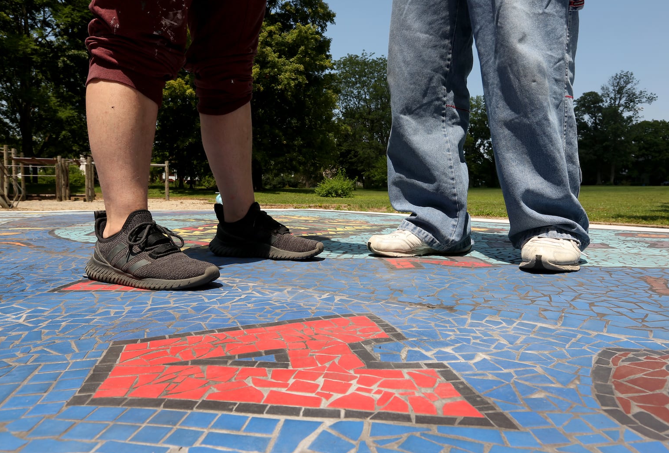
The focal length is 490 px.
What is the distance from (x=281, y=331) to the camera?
3.36 ft

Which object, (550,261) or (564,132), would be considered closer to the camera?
(550,261)

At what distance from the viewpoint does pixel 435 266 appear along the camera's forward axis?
1.88 meters

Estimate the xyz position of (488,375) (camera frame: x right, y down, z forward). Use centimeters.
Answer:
(25, 24, 80)

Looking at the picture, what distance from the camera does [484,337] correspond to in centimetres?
100

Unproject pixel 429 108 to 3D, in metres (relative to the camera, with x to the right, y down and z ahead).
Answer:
(0.45, -0.56, 2.33)

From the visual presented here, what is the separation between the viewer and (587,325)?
1086 mm

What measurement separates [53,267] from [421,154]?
1599 mm

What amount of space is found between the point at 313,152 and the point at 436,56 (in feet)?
77.5

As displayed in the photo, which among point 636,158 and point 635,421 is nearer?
point 635,421

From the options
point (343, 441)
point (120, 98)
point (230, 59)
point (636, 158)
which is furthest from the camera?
point (636, 158)

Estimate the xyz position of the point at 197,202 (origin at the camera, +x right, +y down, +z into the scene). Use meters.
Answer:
(-3.60, -0.63, 12.93)

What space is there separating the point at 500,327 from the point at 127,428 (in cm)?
77

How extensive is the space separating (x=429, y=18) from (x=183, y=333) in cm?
189

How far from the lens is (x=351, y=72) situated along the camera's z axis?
44.6 meters

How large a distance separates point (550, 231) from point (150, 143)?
5.02ft

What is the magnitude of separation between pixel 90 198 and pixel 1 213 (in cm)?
1043

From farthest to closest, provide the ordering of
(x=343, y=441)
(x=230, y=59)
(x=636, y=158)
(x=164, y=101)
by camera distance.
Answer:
(x=636, y=158)
(x=164, y=101)
(x=230, y=59)
(x=343, y=441)

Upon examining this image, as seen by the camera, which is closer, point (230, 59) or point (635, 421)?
point (635, 421)

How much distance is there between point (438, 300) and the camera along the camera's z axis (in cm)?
132

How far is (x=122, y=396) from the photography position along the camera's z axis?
719 millimetres

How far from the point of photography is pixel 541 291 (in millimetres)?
1418

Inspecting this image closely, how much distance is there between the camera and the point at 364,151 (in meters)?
44.0
